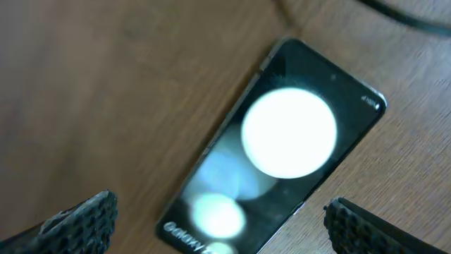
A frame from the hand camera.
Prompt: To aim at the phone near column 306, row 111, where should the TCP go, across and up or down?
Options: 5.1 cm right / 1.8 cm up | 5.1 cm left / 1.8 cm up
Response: 5.1 cm right / 1.8 cm up

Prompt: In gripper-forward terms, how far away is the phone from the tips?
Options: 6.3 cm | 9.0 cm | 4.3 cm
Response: 6.3 cm

